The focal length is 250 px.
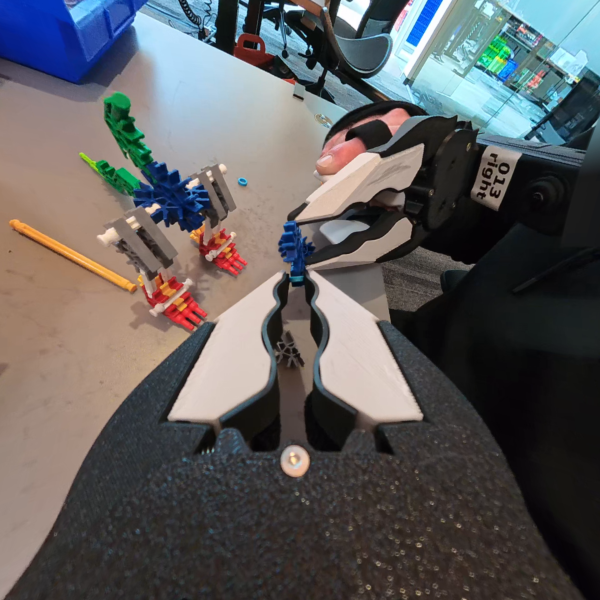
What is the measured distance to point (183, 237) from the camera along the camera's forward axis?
211mm

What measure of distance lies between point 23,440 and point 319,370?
0.157 metres

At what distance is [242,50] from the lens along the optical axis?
1.453 m

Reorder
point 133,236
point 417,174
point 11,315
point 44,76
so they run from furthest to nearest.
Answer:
point 44,76 → point 417,174 → point 11,315 → point 133,236

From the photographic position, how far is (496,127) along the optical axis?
349.8 cm

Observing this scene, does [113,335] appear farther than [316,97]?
No

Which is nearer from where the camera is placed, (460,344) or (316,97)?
(460,344)

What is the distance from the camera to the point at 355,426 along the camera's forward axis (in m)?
0.066

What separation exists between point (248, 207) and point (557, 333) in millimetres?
282

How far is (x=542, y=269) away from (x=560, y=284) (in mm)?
20

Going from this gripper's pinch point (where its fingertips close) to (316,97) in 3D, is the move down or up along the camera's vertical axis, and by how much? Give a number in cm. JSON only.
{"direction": "up", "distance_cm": 33.6}

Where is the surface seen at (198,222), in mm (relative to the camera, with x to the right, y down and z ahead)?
(-57, -43, 141)

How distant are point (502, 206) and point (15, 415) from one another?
325 millimetres

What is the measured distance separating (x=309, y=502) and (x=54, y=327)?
0.599 feet

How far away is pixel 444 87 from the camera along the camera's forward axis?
3.480 metres

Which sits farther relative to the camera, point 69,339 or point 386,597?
point 69,339

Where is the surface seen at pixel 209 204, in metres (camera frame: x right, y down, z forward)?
(-0.052, -0.054, 0.144)

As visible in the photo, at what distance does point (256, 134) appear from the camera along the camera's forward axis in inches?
12.61

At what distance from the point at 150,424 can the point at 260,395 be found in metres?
0.027

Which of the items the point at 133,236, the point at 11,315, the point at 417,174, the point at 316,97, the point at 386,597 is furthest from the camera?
the point at 316,97

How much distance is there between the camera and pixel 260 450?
15.9 centimetres

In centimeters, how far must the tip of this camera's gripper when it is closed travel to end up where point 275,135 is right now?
27.6

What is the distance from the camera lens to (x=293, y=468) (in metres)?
0.051

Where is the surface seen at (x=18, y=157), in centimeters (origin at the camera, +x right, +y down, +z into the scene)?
(-21.5, -10.9, 19.2)

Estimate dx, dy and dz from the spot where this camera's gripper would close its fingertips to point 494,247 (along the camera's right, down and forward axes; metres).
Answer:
(0.215, -0.042, 0.126)

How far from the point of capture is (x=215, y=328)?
9.2cm

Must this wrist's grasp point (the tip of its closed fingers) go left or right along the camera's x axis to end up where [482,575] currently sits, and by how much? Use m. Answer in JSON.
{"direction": "right", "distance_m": 0.027}
